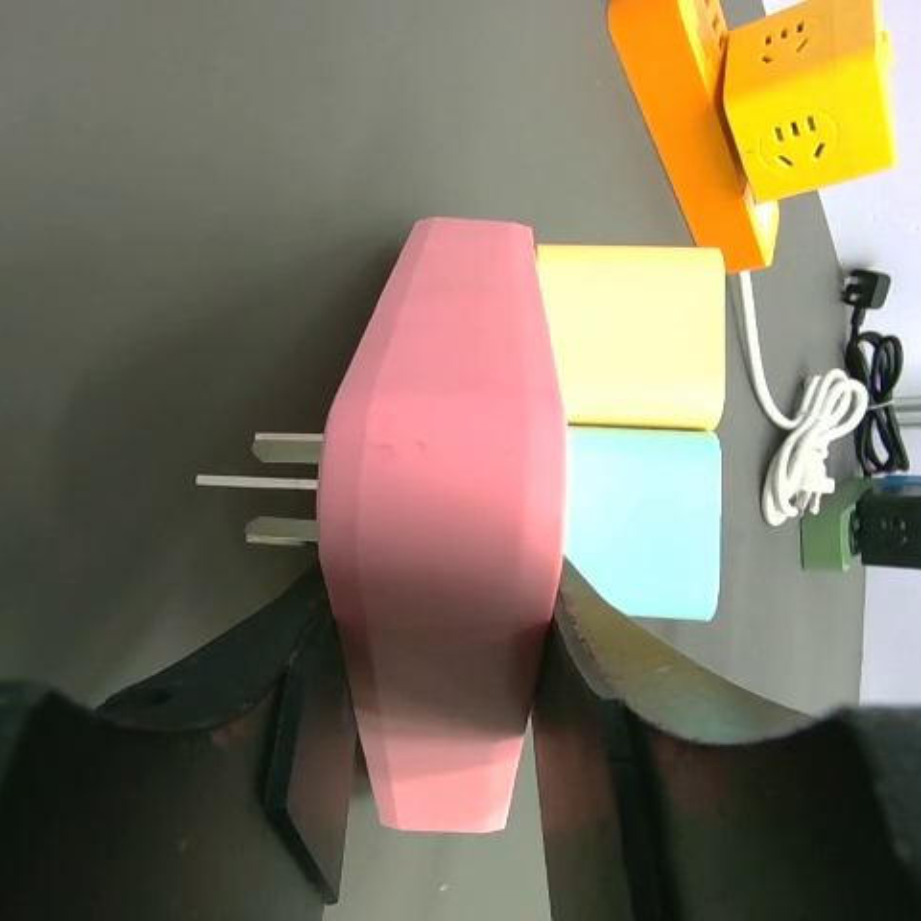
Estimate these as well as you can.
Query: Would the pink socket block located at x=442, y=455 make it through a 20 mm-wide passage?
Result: No
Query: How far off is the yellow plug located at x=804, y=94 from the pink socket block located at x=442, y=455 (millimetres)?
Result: The distance is about 296 mm.
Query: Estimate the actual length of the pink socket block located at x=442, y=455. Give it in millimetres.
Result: Probably 135 mm.
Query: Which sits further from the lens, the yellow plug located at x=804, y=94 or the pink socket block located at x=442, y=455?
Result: The yellow plug, by depth.
